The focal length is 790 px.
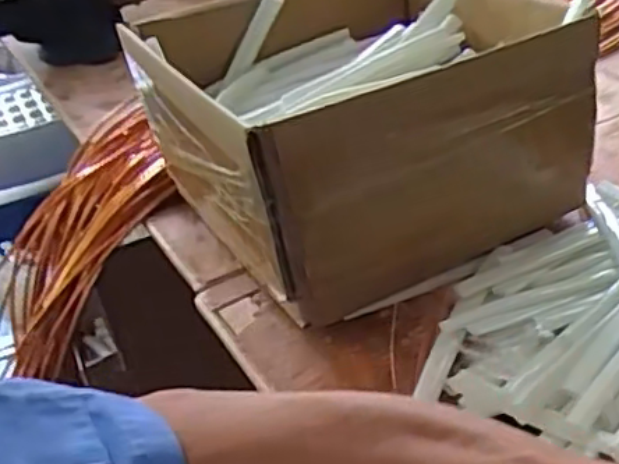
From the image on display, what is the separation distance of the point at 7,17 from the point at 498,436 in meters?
1.225

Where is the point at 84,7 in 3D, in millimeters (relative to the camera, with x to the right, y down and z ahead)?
(-327, -334, 1322)

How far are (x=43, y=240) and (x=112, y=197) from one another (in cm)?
10.0

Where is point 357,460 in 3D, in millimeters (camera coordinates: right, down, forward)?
(17, 82, 279)

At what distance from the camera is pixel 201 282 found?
77.9cm

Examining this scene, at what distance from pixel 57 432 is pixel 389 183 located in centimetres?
35.4

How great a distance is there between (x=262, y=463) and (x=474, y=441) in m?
0.078

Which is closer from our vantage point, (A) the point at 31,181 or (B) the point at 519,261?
(B) the point at 519,261

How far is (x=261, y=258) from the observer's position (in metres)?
0.770

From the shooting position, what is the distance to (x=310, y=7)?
0.858m

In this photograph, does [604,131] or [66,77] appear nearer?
[604,131]

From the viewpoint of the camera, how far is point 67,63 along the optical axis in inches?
53.30

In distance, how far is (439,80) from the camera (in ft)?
1.934

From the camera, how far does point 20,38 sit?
134.9 centimetres

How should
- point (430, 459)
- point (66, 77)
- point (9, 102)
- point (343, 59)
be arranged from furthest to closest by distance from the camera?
point (9, 102), point (66, 77), point (343, 59), point (430, 459)

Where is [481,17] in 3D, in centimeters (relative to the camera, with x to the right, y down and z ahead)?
(17.2, -21.2, 78.6)

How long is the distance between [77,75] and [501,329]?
2.950ft

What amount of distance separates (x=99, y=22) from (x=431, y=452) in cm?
116.5

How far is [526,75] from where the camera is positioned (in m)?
0.625

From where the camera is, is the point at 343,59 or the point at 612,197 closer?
the point at 612,197

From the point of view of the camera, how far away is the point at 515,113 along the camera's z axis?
0.633 metres

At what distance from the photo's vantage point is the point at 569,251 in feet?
2.216

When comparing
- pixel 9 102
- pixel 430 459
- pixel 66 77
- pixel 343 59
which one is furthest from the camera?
pixel 9 102
